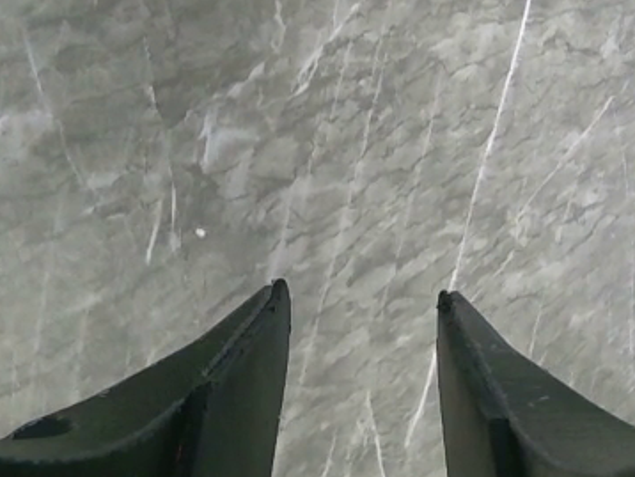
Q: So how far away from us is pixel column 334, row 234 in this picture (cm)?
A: 30.8 centimetres
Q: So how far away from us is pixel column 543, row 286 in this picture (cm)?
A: 39.2 centimetres
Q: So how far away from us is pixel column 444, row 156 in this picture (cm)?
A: 32.7 centimetres
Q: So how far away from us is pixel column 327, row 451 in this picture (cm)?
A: 34.3 centimetres
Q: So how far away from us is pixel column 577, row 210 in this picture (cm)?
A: 38.9 centimetres
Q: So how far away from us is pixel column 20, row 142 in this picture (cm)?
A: 23.6 centimetres
